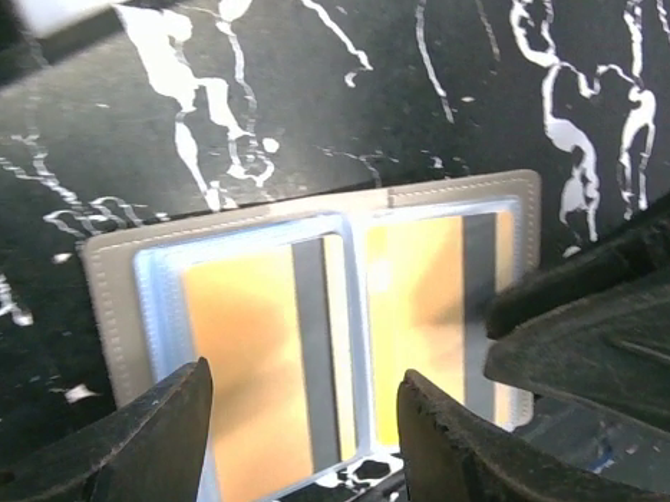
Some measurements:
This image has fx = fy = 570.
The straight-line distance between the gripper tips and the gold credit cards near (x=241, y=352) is 4.0 centimeters.
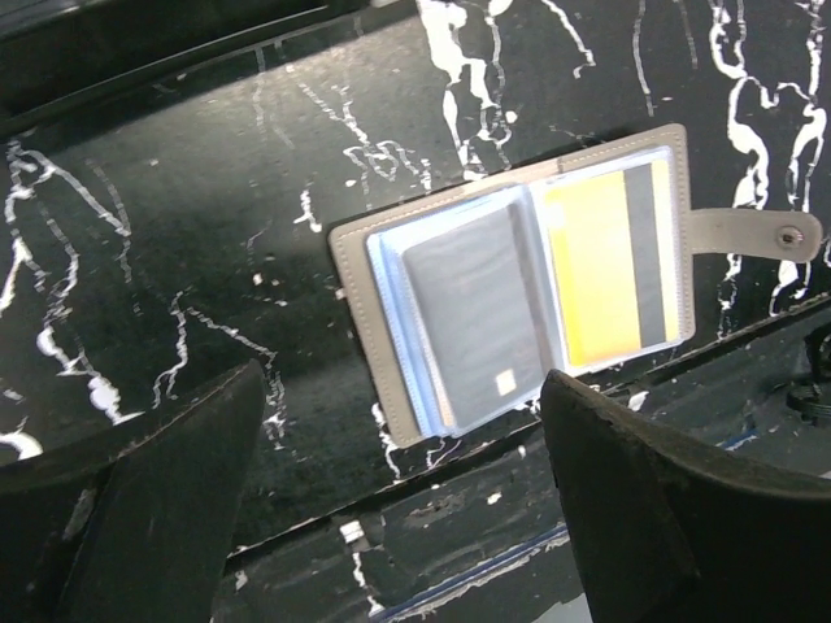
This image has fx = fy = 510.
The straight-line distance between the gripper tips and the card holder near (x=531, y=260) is 9.4 centimeters.
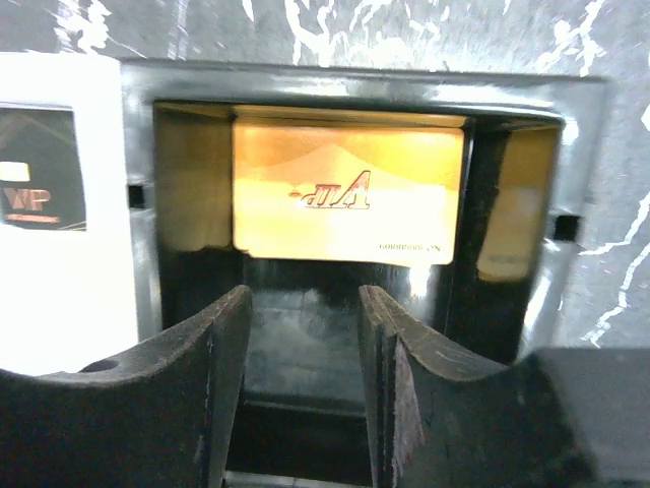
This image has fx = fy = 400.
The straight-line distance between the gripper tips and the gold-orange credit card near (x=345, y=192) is 4.3 centimeters.
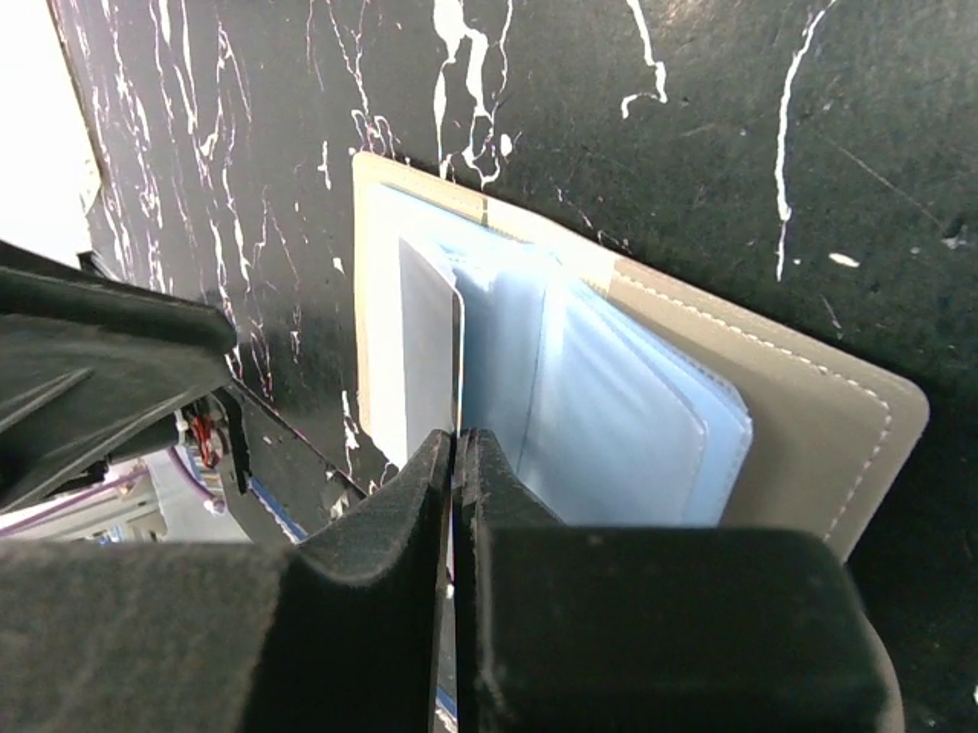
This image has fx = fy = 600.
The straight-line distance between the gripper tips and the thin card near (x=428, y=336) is 3.0 centimeters.
